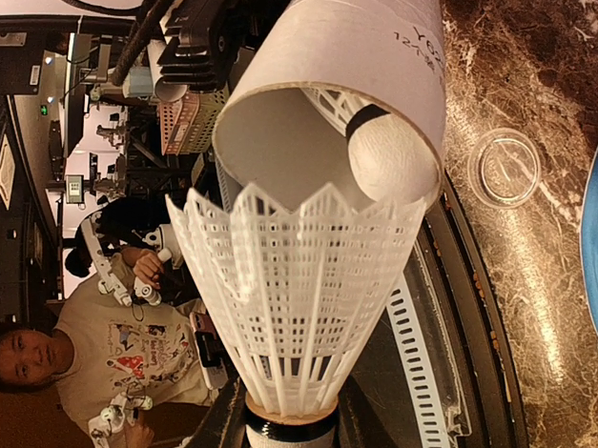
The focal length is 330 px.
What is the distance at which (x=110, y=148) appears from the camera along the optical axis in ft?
10.354

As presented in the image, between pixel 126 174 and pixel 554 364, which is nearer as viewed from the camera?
pixel 554 364

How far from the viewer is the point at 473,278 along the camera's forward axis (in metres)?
0.266

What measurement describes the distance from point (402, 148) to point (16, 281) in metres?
5.529

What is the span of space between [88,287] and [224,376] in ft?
2.319

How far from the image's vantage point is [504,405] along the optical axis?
8.85 inches

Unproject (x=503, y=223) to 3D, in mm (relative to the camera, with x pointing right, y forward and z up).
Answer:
(171, 238, 0)

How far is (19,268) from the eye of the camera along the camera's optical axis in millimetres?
3603

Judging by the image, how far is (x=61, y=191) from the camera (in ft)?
9.489

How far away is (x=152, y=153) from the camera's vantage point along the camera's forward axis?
11.234 ft

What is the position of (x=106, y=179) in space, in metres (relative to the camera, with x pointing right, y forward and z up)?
(-2.034, 3.027, 0.471)

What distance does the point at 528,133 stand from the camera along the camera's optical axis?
21.3 cm

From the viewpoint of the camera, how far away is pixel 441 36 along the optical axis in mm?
100

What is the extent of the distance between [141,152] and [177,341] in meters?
2.995

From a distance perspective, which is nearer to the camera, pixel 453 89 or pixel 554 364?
pixel 554 364

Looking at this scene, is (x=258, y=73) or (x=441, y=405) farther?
(x=441, y=405)
